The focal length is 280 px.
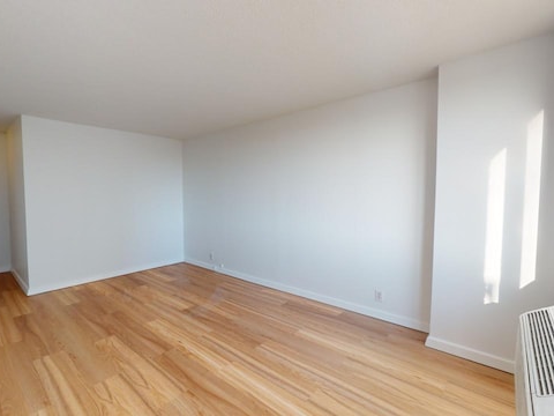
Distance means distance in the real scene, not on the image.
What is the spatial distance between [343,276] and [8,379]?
303 cm

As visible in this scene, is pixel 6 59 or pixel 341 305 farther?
pixel 341 305

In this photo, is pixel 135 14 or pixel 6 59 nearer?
pixel 135 14

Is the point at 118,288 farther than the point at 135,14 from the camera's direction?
Yes

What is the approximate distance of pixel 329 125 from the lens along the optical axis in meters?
3.28

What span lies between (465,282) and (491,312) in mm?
254

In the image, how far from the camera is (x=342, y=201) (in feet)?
10.6

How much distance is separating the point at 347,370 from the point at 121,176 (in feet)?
13.7

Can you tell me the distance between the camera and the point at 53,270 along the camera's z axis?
369 centimetres

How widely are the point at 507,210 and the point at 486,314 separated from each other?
2.64 ft

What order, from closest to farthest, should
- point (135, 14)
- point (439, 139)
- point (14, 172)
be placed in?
1. point (135, 14)
2. point (439, 139)
3. point (14, 172)

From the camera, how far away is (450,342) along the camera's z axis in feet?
7.82

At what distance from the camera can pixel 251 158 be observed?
4.13 metres

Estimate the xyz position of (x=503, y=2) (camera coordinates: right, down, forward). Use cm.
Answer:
(125, -113, 162)

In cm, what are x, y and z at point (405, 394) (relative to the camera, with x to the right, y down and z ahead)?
(84, 124, 191)

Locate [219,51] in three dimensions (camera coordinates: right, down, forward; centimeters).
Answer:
(-42, -112, 199)

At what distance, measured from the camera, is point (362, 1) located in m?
1.55

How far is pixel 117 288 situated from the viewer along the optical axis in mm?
3812

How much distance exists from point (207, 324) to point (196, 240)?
2.47m

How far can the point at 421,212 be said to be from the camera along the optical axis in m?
2.73

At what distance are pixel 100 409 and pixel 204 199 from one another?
11.6 feet

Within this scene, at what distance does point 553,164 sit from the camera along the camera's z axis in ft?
6.55

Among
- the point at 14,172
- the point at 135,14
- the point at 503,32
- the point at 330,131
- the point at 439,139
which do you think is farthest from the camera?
the point at 14,172
